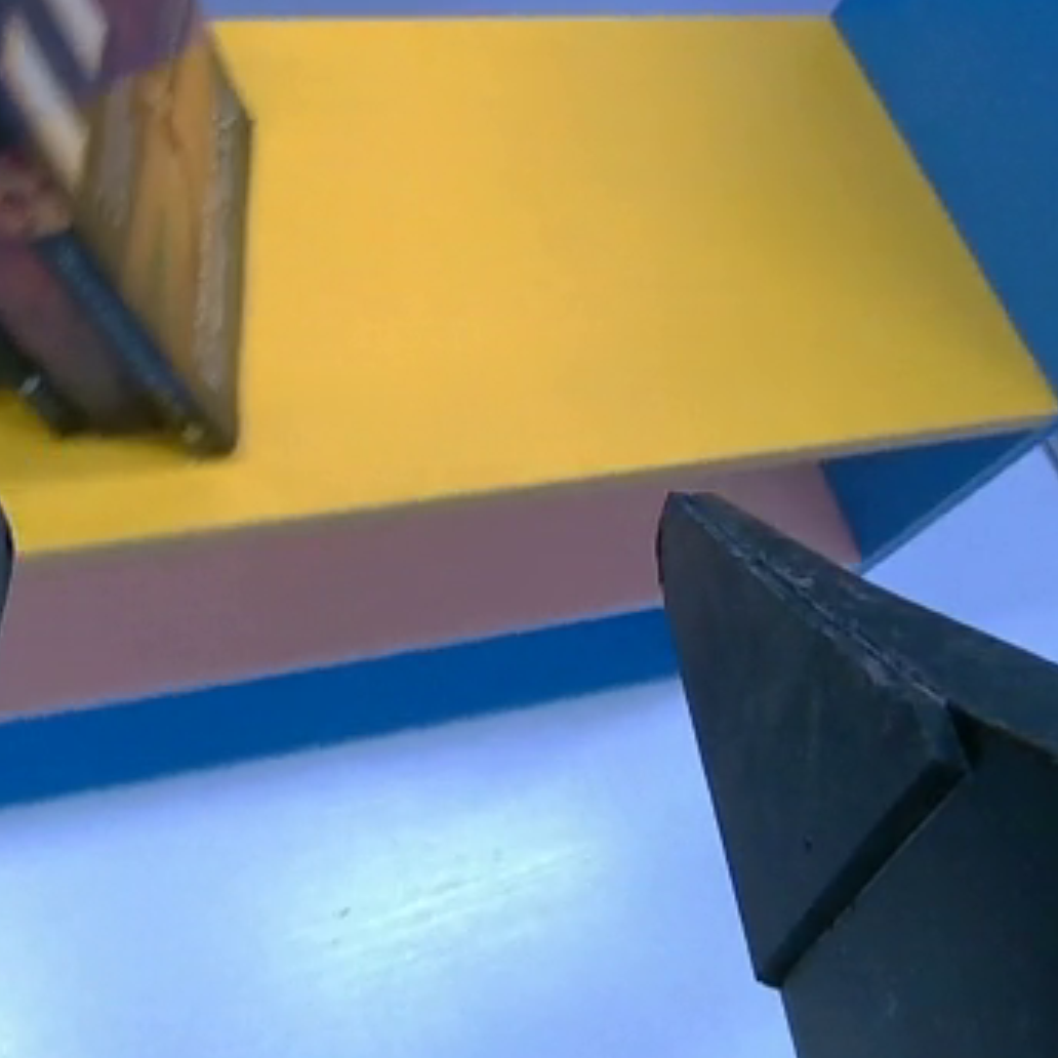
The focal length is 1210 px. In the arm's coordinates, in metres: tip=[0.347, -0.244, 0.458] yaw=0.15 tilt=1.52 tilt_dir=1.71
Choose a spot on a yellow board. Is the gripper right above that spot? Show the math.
Yellow board: pixel (564, 250)
Going straight down, the gripper lands at: (137, 1026)
Offset right in the image: about 0.108 m
Offset up in the image: about 0.203 m
Image right, in the arm's axes = (cos(yaw), sin(yaw)) = (cos(0.15), sin(0.15)) = (0.989, 0.149)
Image up, in the arm's axes = (-sin(yaw), cos(yaw)) = (-0.149, 0.989)
Move = offset right * image right + offset up * image up = 0.108 * (0.989, 0.149) + 0.203 * (-0.149, 0.989) = (0.077, 0.217) m
Target = tip + move = (0.347, -0.244) + (0.077, 0.217) = (0.424, -0.027) m
Length of the move = sqrt(0.077^2 + 0.217^2) = 0.230 m
Lined up (within 0.02 m)? 0.230 >= 0.02, so no
